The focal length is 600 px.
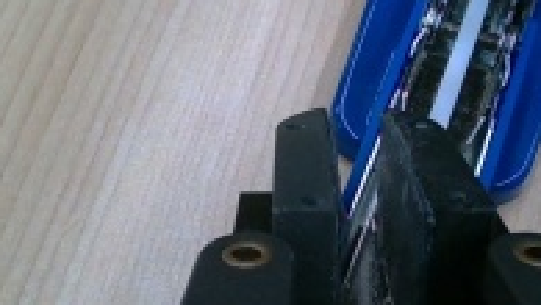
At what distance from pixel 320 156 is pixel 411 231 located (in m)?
0.018

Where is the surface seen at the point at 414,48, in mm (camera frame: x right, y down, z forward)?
(30, -22, 125)

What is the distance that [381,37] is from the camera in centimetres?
14.8

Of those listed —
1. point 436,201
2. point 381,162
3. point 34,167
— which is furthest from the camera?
point 34,167

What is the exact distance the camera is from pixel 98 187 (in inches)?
5.93

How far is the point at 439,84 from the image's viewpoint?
0.389 feet

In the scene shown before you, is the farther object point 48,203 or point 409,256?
point 48,203

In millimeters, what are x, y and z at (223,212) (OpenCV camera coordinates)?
(-11, 14, 146)

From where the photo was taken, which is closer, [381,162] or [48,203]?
[381,162]

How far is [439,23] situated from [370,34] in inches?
1.06

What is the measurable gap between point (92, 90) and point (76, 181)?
0.083ft

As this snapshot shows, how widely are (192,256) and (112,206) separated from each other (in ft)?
0.079

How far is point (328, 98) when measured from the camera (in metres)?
0.155

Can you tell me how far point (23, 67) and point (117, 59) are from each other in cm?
2.6

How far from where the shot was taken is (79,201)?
0.150 metres

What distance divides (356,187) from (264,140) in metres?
0.041

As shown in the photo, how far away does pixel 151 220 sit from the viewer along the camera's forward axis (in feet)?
0.481

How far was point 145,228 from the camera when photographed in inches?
5.75

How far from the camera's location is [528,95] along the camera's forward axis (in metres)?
0.138

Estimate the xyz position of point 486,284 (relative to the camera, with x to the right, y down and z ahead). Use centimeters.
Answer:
(2.6, 1.6, 7.0)

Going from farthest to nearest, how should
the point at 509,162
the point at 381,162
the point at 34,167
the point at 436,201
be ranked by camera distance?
the point at 34,167 > the point at 509,162 > the point at 381,162 > the point at 436,201

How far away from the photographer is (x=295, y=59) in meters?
0.159
